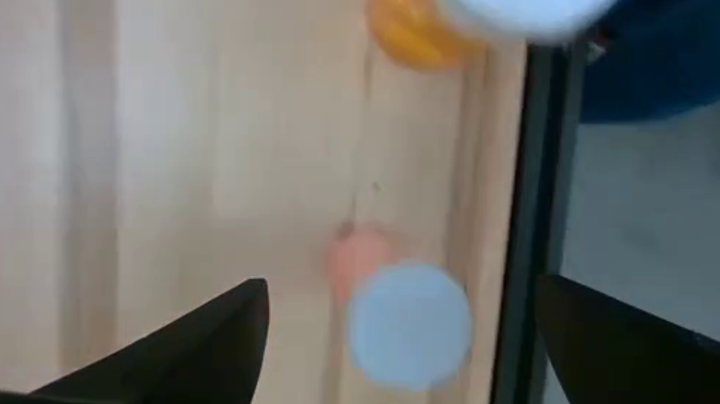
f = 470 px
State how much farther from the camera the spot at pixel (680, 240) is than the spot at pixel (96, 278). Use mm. About 575 millimeters.
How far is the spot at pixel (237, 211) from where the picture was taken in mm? About 149 millimeters.
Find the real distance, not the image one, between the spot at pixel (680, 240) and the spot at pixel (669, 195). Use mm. About 75 millimeters.
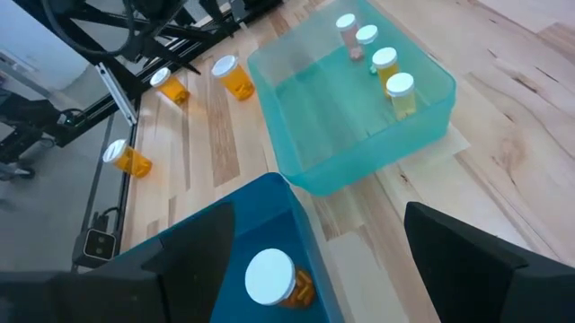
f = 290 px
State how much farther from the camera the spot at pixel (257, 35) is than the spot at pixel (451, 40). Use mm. About 247 millimeters.
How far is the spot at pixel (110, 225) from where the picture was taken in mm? About 487 millimeters.
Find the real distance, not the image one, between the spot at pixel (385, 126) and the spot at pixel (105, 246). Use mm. About 436 millimeters.
